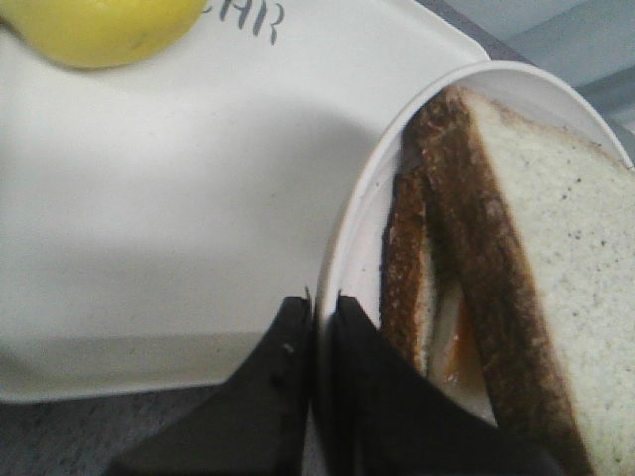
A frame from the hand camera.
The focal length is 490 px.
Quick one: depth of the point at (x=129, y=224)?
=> 20.8 centimetres
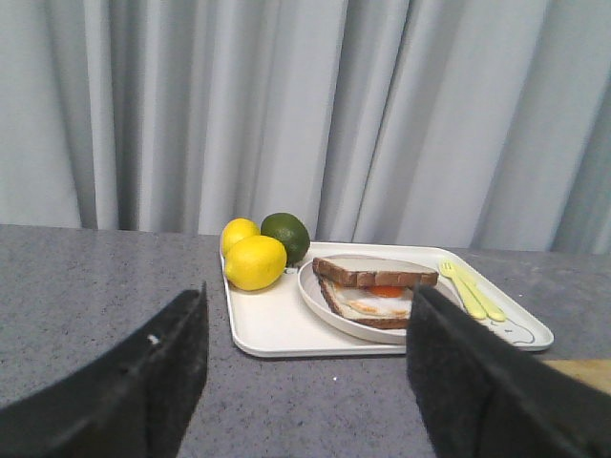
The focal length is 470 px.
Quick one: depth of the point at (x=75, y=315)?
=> 48.1 centimetres
